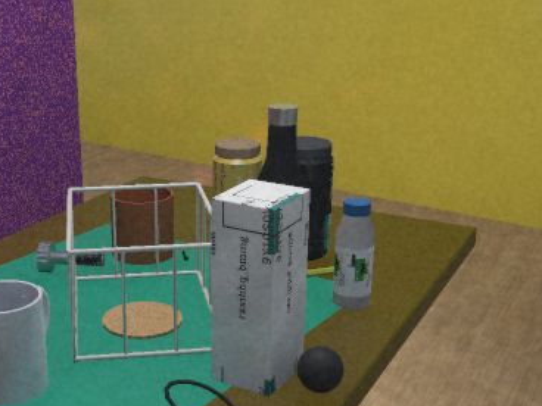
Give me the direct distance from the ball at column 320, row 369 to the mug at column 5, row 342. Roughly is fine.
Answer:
28 cm
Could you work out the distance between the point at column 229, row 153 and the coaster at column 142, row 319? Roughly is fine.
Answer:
24 cm
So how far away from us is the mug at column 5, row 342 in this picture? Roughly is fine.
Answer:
72 cm
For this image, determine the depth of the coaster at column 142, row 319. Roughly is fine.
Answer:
91 cm
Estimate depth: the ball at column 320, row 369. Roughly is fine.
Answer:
76 cm
